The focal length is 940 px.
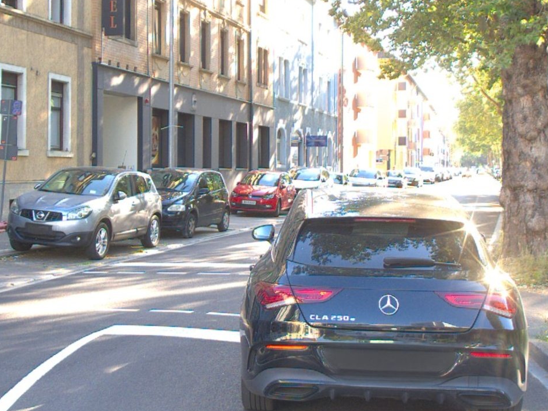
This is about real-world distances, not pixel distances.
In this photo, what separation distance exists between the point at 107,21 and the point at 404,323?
77.3ft

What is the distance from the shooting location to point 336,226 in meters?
5.66

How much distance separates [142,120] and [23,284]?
16939 mm

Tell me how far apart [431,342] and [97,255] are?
41.1 feet

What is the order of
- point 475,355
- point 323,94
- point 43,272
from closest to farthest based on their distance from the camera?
point 475,355 < point 43,272 < point 323,94

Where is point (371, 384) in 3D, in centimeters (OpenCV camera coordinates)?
(53, 92, 517)

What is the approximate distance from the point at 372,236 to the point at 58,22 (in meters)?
21.8

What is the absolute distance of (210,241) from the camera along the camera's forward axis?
21121 millimetres

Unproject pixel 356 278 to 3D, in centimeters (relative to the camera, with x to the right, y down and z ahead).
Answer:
(46, 39, 531)

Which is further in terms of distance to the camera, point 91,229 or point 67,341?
point 91,229

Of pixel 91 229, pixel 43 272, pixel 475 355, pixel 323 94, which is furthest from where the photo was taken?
pixel 323 94

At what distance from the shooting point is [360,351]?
5.16 m

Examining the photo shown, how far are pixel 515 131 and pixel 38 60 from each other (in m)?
13.4

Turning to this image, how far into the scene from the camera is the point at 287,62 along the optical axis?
5119 cm

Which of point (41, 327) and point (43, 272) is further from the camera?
point (43, 272)

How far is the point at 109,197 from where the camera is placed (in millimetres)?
17495

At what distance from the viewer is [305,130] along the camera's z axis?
5560 cm

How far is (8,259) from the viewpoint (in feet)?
54.7

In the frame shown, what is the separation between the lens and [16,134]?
21.5 m

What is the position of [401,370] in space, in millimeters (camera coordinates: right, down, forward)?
(684, 847, 5133)

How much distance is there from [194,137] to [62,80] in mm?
10968

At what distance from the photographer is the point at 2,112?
70.6ft

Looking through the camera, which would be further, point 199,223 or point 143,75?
point 143,75
